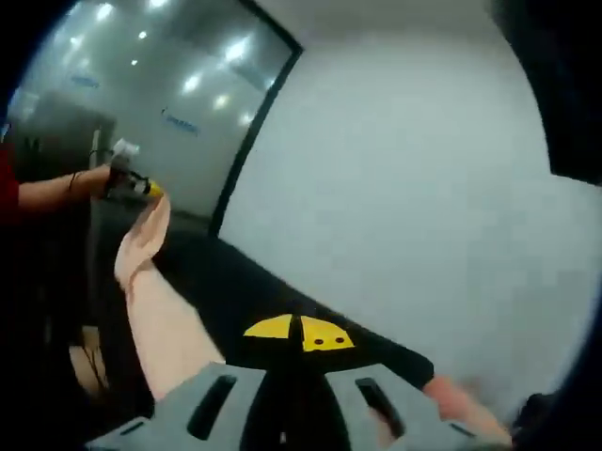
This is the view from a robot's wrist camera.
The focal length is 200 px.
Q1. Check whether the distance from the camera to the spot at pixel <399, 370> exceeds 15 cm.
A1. yes

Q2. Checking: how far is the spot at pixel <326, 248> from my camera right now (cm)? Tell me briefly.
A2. Approximately 74.6 cm.

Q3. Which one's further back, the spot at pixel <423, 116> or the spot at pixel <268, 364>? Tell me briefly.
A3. Farther: the spot at pixel <423, 116>

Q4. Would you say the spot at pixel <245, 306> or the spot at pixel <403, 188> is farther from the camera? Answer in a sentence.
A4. The spot at pixel <403, 188> is more distant.

